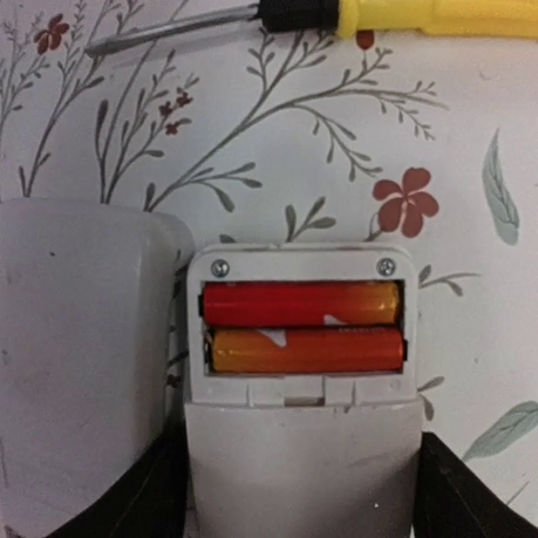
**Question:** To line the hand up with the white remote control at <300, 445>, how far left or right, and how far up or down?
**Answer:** 0.1 cm to the right, 1.3 cm up

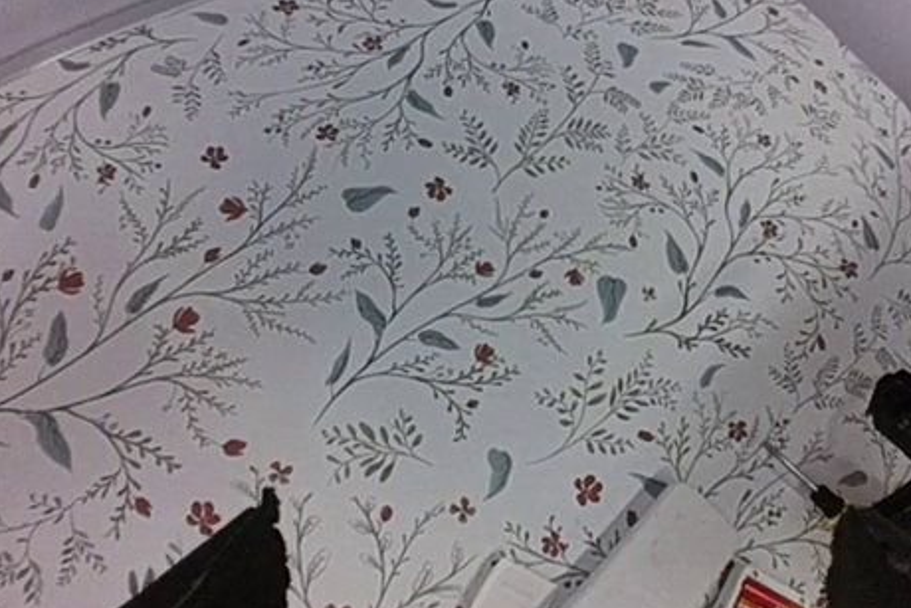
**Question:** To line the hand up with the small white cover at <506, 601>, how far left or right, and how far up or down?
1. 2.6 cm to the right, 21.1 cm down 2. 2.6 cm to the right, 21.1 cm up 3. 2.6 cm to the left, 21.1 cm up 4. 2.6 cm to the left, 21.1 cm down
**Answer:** 4

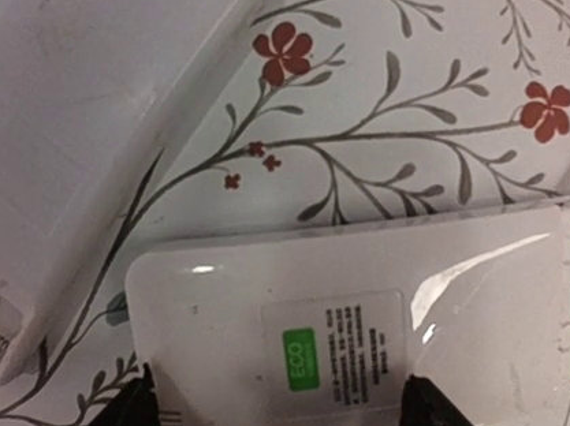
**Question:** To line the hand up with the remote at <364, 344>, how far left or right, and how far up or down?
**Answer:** 1.8 cm to the right, 1.1 cm up

